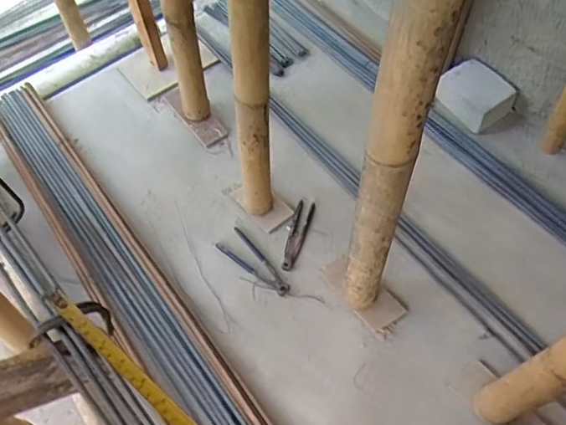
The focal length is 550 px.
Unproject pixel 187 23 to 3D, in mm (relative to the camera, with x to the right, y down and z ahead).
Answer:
(-246, -485, 1417)

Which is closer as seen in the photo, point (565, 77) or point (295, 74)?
point (565, 77)

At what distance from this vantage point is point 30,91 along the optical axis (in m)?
1.850

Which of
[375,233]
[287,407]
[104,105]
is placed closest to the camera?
[375,233]

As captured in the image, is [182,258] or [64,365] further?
[182,258]

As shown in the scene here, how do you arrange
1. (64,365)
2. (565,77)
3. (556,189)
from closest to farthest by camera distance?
(64,365)
(565,77)
(556,189)

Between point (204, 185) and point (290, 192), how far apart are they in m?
0.259

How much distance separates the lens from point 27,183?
1679mm

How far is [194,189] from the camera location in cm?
163.8

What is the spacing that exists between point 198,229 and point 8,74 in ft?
4.316

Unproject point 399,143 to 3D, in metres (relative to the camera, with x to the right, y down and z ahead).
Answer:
(0.188, -0.111, 0.889)

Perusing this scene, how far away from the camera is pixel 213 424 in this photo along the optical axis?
1292 mm

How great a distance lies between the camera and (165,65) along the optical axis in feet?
5.945

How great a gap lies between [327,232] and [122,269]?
22.93 inches

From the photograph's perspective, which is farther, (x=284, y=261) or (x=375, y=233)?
(x=284, y=261)

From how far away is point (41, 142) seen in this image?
5.790ft

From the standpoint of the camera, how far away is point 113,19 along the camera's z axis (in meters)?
2.283

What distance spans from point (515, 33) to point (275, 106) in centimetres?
70.3

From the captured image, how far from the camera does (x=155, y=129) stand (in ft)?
5.818

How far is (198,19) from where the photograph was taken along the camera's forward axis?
1920mm

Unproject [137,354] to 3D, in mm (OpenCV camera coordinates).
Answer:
(-366, 357, 1391)

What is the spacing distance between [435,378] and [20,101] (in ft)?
5.080

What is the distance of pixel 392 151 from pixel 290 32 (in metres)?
1.060
